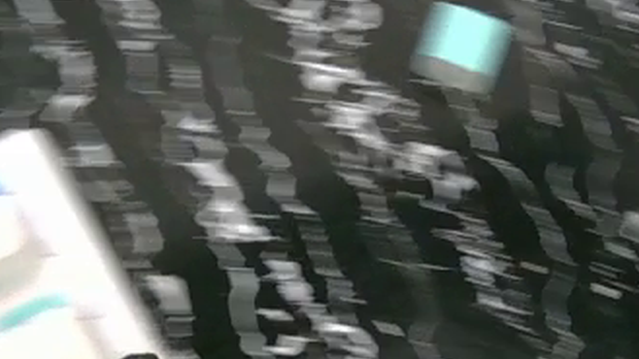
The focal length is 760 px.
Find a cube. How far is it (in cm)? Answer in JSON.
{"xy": [461, 49], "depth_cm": 48.6}
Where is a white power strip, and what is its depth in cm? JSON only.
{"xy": [4, 245], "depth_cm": 36.3}
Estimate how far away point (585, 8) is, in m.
0.536
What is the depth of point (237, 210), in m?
0.470
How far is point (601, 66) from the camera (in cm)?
52.6
